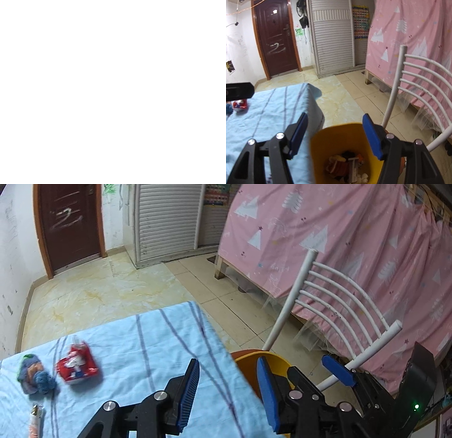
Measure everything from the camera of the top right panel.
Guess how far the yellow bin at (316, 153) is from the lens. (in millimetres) Approximately 307 mm.
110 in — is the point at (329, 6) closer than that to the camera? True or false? True
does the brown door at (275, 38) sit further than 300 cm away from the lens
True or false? False
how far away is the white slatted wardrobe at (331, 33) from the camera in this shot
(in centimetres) It's roughly 158.9 cm from the lens.
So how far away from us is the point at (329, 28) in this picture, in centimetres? It's roughly 152.2 cm from the lens.
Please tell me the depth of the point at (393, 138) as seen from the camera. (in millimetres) Roughly 71 mm.
